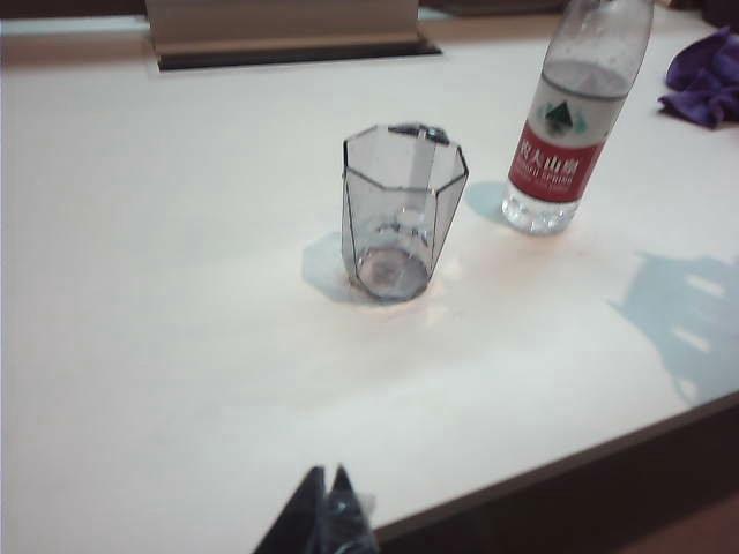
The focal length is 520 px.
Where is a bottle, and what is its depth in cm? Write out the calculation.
Position in the image: (594, 58)
Edges: (534, 98), (612, 124)
Span in pixels = √((612 − 534)² + (124 − 98)²) = 82 px
Physical span ≈ 5.8 cm
Depth = focal length × physical span ÷ span in pixels = 520 × 5.8 ÷ 82 = 36.8 cm
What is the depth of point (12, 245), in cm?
38.3
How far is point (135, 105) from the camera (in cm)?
54.8
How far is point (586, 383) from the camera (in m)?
0.340
